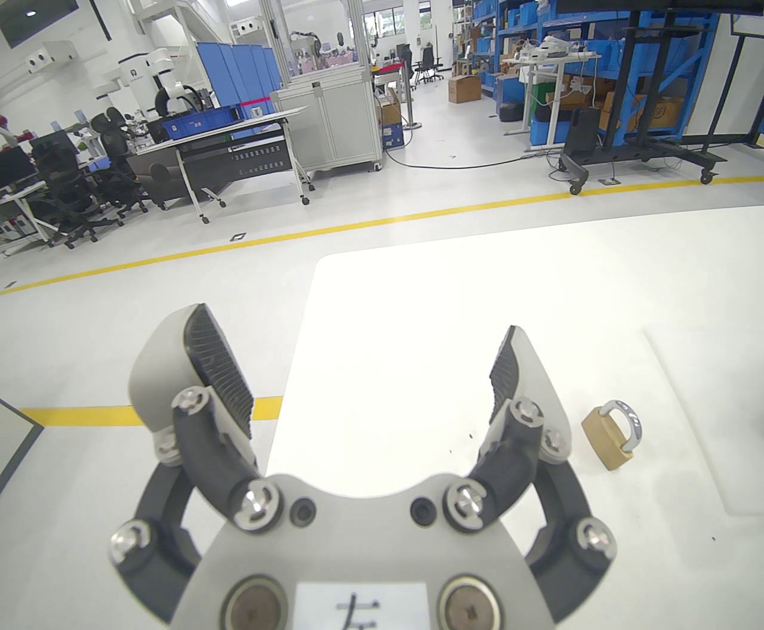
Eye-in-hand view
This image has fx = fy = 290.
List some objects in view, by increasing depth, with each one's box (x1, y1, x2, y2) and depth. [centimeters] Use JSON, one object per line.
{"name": "brass padlock", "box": [581, 400, 642, 471], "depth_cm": 23.0}
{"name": "white desk", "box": [267, 207, 764, 630], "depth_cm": 32.4}
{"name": "black rolling stand", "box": [559, 11, 726, 194], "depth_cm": 190.1}
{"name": "cardboard box", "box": [599, 92, 683, 131], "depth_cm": 204.3}
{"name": "blue plastic bin", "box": [162, 105, 245, 140], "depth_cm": 206.7}
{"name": "white desk", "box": [504, 51, 600, 150], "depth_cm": 254.3}
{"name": "blue plastic bin", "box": [530, 116, 570, 146], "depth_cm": 257.6}
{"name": "blue plastic bin", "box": [519, 2, 538, 26], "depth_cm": 296.5}
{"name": "black office chair", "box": [91, 107, 150, 218], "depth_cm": 308.5}
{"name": "cardboard box", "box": [381, 88, 402, 126], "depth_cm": 329.8}
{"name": "blue plastic bin", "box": [382, 123, 404, 149], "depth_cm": 344.7}
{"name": "cardboard box", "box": [448, 75, 482, 103], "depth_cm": 478.8}
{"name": "black office chair", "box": [414, 45, 443, 86], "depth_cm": 574.1}

